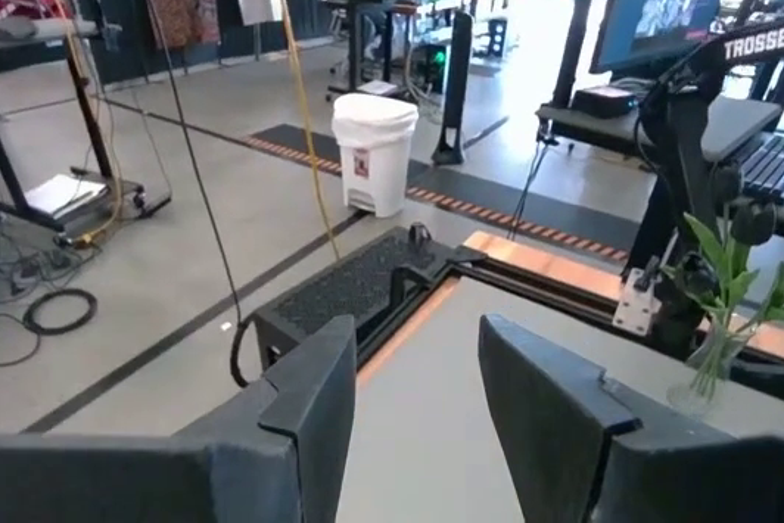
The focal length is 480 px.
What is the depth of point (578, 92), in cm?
125.6
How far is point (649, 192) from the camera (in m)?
3.099
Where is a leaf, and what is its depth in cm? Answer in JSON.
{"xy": [711, 245], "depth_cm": 50.2}
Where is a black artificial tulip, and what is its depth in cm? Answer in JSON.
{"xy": [756, 215], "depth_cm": 43.8}
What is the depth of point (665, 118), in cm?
65.0
